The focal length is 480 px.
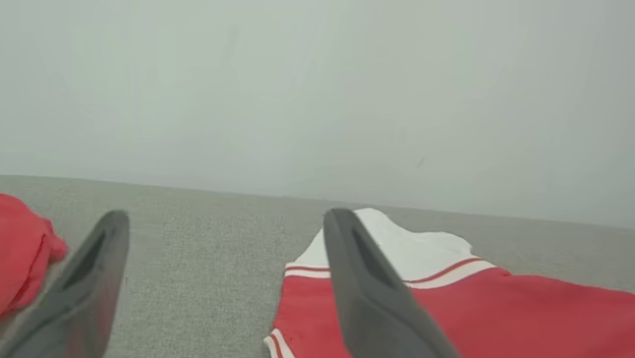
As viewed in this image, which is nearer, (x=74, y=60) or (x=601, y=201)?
(x=74, y=60)

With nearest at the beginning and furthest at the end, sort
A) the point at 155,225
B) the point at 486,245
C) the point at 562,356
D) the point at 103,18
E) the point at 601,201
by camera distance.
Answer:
the point at 562,356 < the point at 155,225 < the point at 486,245 < the point at 103,18 < the point at 601,201

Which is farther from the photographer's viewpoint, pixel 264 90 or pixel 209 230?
pixel 264 90

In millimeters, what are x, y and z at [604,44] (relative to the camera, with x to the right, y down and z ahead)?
(342, -162, 655)

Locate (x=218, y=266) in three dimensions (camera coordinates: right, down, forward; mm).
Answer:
(-72, 64, 341)

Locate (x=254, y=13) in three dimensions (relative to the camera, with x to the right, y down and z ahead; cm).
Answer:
(-7.5, -19.5, 56.8)

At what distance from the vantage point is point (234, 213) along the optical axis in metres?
0.428

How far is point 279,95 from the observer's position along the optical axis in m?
0.609

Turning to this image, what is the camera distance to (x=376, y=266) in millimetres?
94

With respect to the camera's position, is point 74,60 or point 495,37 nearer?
point 74,60

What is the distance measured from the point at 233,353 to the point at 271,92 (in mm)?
398

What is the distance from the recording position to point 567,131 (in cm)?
69.1

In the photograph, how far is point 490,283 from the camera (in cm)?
35.8

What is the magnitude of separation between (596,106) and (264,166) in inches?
16.89

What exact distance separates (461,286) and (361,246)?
0.913ft

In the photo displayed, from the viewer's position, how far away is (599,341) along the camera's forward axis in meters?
0.322

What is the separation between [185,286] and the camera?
1.023 ft

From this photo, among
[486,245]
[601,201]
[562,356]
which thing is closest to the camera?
[562,356]

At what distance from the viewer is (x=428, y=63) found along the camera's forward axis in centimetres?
62.6

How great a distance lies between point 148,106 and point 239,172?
147 millimetres

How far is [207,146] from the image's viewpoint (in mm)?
616

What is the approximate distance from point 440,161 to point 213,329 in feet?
1.541

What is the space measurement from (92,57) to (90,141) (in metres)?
0.107
